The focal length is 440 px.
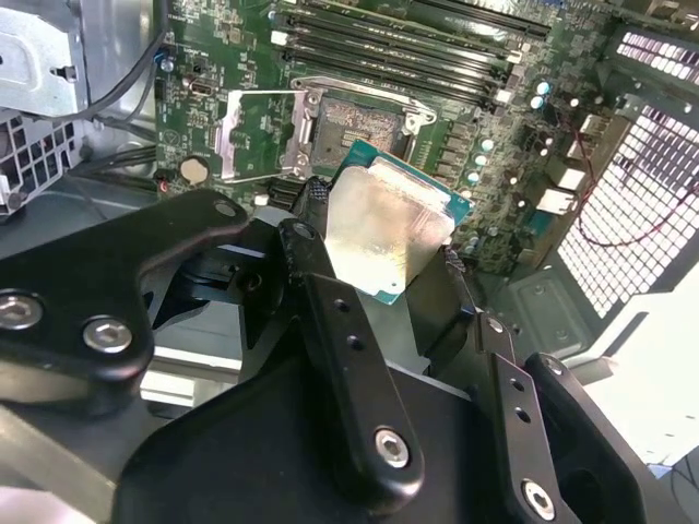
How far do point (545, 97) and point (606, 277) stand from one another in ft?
0.418

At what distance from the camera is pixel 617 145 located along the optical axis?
0.276 m

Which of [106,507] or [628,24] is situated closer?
[106,507]

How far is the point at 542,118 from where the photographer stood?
30.1 cm

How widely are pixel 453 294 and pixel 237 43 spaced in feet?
0.771

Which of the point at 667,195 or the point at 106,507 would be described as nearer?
the point at 106,507

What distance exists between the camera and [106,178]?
35.2 centimetres

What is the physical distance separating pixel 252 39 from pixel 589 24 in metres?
0.213

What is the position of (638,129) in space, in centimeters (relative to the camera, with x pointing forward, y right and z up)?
(26.3, 17.8, 8.0)

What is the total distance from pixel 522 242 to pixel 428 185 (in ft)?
0.784

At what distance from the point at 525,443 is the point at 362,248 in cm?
8.6

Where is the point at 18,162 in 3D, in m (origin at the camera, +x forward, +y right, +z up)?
(0.268, -0.206, 0.061)

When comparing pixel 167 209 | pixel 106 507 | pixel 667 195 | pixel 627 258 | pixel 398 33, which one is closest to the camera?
pixel 106 507

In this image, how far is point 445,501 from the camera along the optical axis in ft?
0.214

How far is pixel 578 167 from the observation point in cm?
29.7

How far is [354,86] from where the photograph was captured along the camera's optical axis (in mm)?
292

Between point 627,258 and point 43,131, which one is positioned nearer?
point 627,258

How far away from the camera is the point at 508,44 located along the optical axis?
0.273 meters

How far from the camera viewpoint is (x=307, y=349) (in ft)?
0.265

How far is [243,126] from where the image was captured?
311mm

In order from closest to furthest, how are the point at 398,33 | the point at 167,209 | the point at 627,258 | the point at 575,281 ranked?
the point at 167,209 < the point at 627,258 < the point at 398,33 < the point at 575,281

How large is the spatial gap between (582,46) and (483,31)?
0.067 meters

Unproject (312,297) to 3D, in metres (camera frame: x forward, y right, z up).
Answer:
(0.085, -0.007, -0.007)
